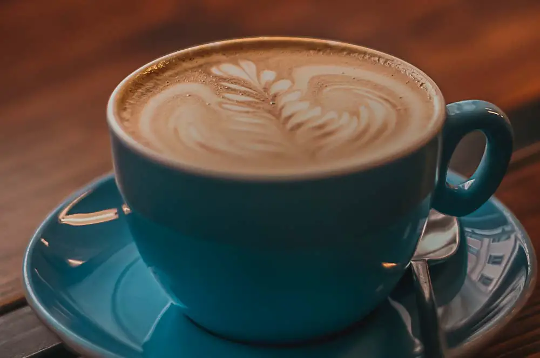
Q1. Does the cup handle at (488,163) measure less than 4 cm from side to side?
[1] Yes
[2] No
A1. 1

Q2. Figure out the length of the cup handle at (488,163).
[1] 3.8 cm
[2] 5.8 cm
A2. 1

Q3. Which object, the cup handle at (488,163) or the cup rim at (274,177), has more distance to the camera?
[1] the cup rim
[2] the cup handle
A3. 2

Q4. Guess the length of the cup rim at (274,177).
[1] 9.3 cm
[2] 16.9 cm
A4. 1

